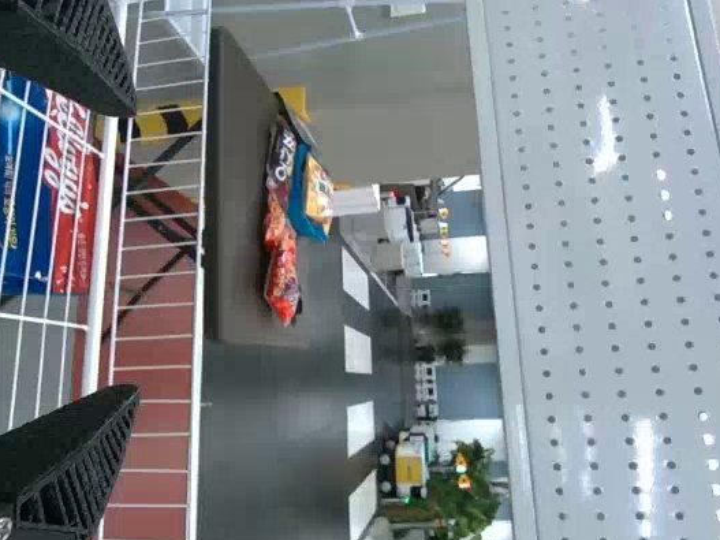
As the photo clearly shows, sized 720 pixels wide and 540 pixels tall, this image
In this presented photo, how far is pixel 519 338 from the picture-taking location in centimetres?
40.8

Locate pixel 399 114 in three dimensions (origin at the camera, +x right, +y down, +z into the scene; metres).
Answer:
(0.138, -0.547, 1.869)

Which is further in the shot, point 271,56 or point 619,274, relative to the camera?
point 271,56

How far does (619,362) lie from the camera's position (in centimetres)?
39.2

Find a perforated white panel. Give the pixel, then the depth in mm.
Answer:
(618,252), 408 mm

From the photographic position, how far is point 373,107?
71.44 inches

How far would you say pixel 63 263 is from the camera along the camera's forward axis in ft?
1.513

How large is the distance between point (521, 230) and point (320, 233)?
1.416 m

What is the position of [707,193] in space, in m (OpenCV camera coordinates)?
(0.260, -0.058, 0.403)

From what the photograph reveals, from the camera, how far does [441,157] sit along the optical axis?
7.417 feet

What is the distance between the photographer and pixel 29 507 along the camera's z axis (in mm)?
107

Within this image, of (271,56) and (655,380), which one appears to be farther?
(271,56)

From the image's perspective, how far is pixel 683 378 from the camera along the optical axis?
382 millimetres

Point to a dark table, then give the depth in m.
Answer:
(241, 223), 1.333 m

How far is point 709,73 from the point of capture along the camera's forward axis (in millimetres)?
413

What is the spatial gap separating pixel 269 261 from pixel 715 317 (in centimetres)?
121.5

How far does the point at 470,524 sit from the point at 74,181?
24.603ft

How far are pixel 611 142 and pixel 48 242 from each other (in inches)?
18.53

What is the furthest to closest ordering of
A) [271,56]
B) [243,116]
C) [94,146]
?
[271,56]
[243,116]
[94,146]
